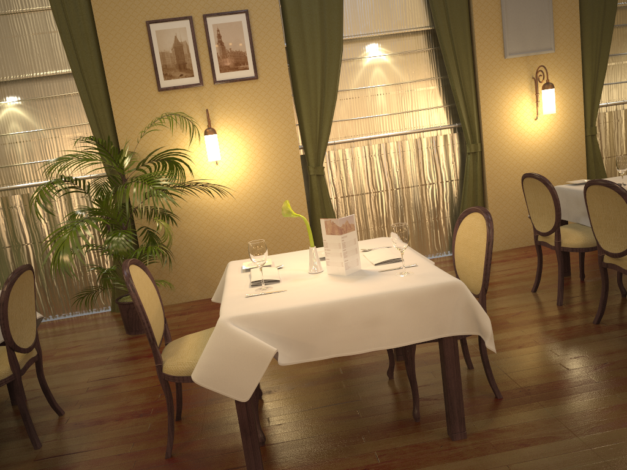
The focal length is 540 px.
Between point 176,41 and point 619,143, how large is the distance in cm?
466

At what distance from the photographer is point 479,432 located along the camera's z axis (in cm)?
247

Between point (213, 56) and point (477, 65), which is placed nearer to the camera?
point (213, 56)

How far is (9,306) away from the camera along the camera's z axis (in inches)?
109

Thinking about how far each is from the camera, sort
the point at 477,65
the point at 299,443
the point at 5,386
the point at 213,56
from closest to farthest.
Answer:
the point at 299,443 < the point at 5,386 < the point at 213,56 < the point at 477,65

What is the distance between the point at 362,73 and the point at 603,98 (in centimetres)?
261

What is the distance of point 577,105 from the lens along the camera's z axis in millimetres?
5485

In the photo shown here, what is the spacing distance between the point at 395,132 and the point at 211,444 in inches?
147

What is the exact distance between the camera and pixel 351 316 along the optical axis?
2.22 m

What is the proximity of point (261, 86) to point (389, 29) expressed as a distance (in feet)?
4.50

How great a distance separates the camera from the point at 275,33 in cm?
503

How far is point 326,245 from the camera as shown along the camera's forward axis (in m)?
2.60

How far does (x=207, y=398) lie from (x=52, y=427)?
879mm

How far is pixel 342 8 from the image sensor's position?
512 cm

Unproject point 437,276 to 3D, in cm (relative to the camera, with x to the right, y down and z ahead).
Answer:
(54, 18, 234)

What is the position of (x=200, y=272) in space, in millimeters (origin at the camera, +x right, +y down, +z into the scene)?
(-1103, 368, 5300)

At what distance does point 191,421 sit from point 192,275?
8.16 feet

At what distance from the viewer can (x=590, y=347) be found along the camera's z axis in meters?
3.16

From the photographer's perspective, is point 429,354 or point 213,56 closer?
point 429,354

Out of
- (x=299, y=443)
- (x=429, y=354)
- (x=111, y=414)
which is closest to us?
(x=299, y=443)

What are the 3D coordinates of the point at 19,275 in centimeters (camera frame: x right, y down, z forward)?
(-153, 21, 283)

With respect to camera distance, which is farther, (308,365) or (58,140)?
(58,140)

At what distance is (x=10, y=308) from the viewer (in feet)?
9.14
